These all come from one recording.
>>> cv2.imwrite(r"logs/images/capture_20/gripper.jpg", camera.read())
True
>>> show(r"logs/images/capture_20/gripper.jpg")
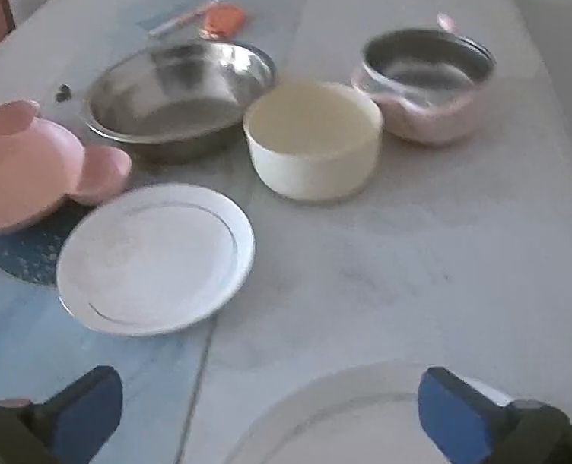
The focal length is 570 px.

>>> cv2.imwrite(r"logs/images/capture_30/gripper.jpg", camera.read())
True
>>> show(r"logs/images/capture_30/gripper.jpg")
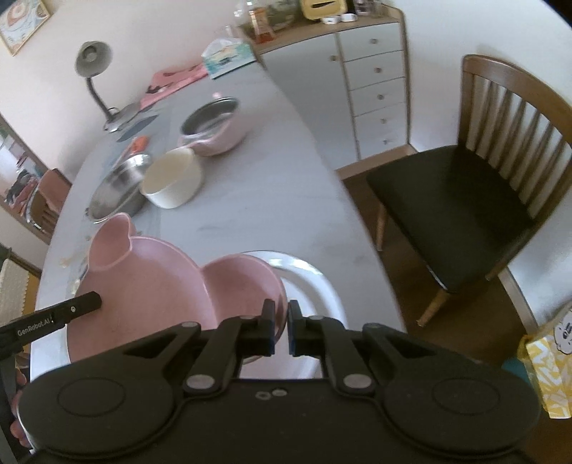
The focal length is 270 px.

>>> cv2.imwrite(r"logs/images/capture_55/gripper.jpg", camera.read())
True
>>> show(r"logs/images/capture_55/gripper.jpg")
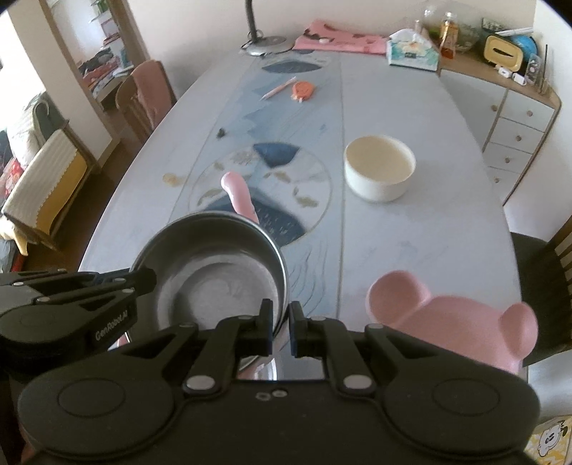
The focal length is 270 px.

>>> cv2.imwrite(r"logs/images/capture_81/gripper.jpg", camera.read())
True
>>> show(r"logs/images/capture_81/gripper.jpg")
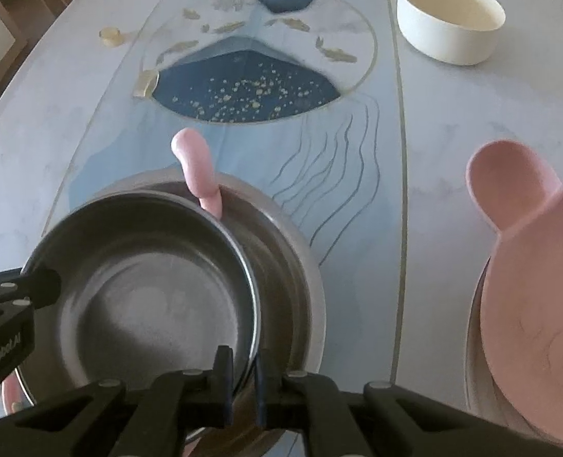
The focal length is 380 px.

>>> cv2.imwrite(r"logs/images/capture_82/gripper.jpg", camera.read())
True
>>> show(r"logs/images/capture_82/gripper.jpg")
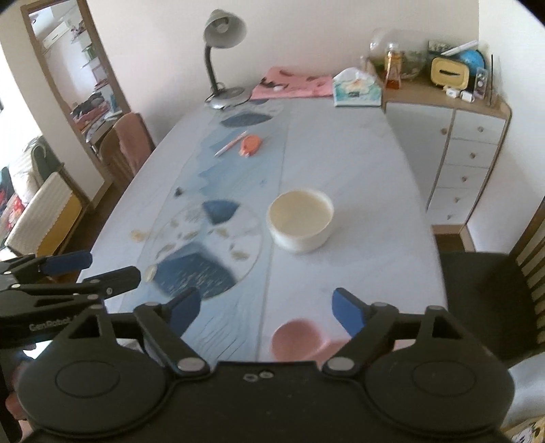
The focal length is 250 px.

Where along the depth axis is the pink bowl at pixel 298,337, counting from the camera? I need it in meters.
~0.299 m

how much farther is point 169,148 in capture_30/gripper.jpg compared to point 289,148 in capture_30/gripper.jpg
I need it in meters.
~0.149 m

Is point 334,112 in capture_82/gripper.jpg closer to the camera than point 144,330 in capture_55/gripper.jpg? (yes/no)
no

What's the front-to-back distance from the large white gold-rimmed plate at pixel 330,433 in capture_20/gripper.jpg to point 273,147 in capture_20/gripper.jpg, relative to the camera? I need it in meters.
~0.173 m

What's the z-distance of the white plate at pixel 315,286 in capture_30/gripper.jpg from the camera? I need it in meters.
~0.255 m

